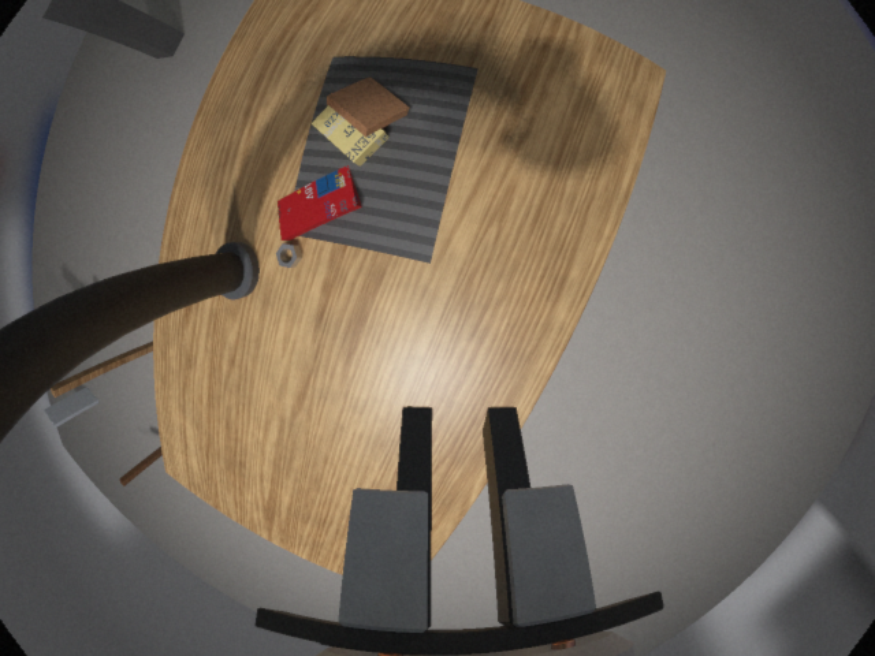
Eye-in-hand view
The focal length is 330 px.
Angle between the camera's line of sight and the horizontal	74 deg
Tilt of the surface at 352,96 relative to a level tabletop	34 deg
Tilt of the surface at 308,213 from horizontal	20 deg
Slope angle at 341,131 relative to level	0 deg
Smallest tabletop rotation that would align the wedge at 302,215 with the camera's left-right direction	19 deg
